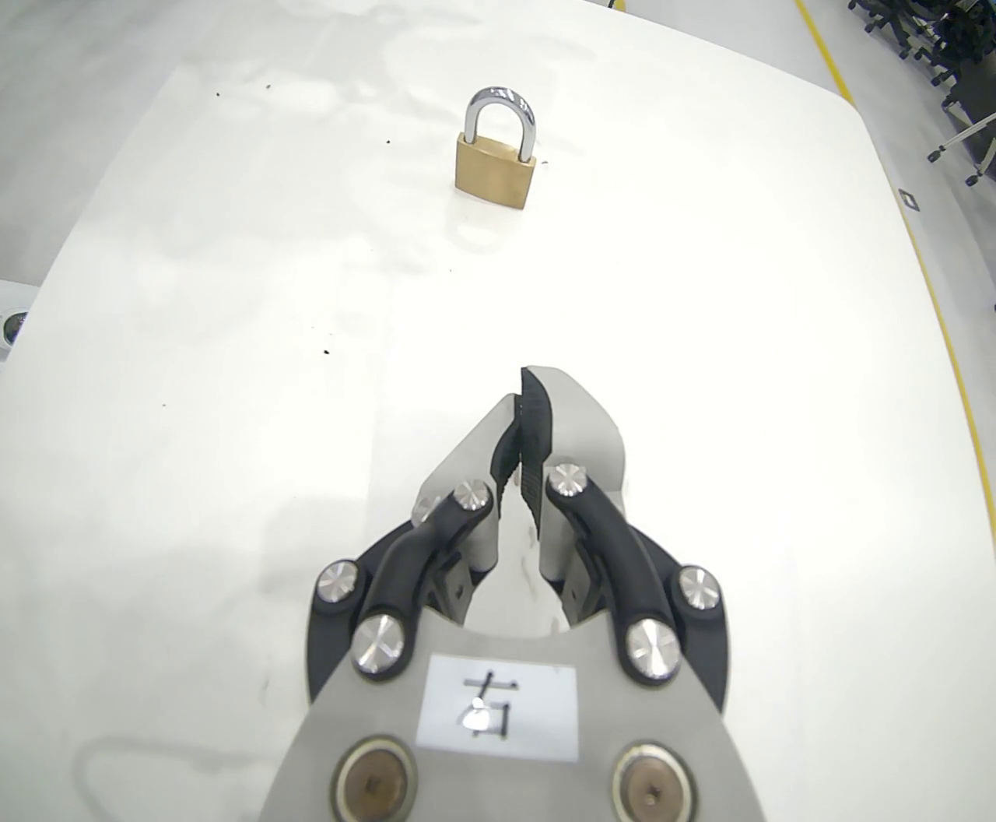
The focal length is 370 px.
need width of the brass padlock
4.2 centimeters.
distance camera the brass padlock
21.5 centimeters.
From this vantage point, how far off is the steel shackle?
19.4 centimeters.
